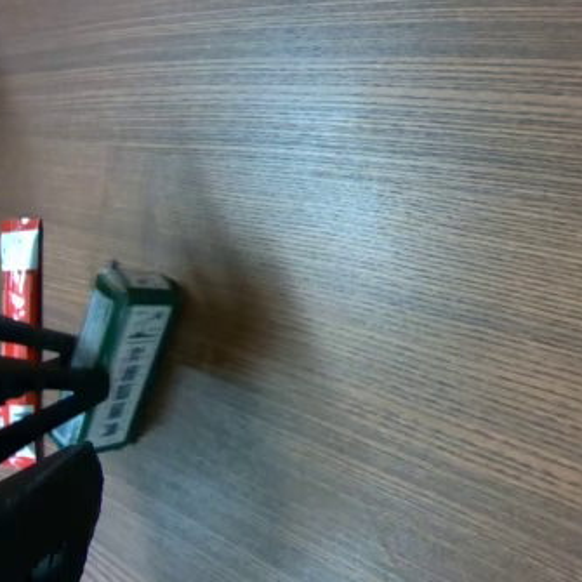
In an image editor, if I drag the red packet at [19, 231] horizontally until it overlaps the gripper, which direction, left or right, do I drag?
right
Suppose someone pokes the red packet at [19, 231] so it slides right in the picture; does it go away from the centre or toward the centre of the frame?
toward the centre
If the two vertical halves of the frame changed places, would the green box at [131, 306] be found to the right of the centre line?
yes
